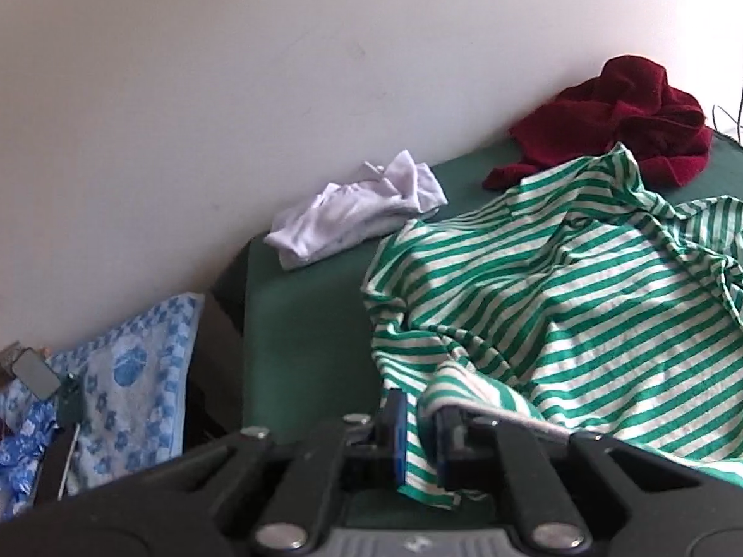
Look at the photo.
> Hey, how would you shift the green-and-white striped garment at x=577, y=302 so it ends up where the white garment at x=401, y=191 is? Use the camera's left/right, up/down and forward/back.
17.4 cm to the left, 14.8 cm up and 22.0 cm forward
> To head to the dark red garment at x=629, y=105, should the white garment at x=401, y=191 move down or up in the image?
up
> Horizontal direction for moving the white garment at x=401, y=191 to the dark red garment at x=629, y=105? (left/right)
right
